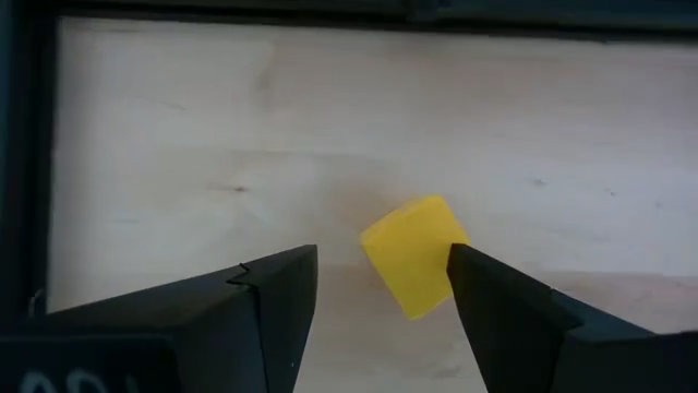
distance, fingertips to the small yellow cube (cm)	1.2
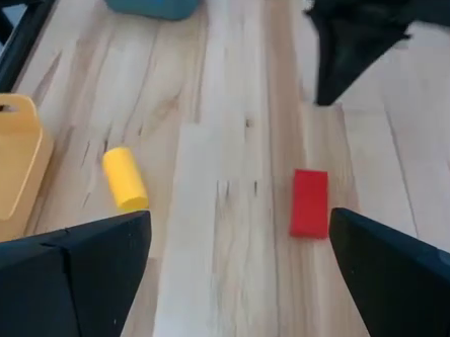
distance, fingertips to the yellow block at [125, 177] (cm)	22.0
